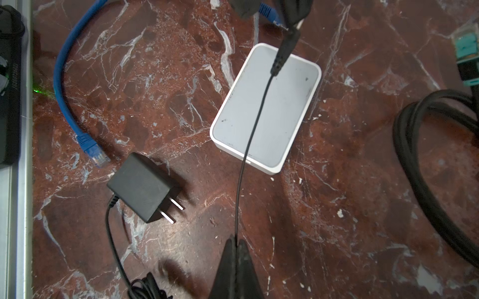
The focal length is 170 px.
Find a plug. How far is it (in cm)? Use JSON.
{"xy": [145, 188], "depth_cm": 14.0}
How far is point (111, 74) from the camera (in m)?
0.20
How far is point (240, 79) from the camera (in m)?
0.16
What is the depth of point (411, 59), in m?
0.17
